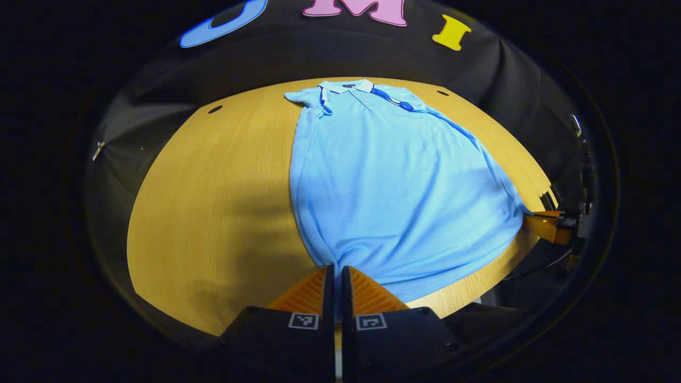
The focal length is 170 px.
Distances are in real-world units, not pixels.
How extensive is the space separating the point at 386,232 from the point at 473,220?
11.9 cm

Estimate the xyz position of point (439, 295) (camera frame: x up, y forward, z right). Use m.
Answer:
(-0.111, 0.121, 0.093)

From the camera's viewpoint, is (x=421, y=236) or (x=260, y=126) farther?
(x=260, y=126)

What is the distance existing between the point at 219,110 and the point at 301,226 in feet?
1.725

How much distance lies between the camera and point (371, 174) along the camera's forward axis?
20.7cm

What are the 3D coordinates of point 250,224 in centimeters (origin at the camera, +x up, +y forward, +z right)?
(-3.6, 16.4, -10.2)

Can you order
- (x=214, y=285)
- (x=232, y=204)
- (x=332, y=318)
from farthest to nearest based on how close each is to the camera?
(x=232, y=204)
(x=214, y=285)
(x=332, y=318)

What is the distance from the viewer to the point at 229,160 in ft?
0.740

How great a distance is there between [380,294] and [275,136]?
0.285 m

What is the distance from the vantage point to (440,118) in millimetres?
319

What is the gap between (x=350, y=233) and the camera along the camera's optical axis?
0.161 m

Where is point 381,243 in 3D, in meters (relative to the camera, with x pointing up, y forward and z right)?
(-0.052, 0.154, 0.035)

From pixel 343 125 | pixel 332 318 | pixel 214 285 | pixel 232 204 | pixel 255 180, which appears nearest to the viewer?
pixel 332 318

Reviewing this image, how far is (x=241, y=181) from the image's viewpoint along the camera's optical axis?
20.1cm

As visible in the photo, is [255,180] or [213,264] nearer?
[213,264]

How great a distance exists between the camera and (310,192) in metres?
0.188

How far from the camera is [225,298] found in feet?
0.359

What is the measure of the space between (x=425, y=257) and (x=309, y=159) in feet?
0.621

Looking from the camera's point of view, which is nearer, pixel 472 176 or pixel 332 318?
pixel 332 318

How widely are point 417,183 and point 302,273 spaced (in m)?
0.171

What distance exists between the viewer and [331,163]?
0.715ft

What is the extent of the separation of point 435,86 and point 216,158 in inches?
34.51

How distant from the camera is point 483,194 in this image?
192mm
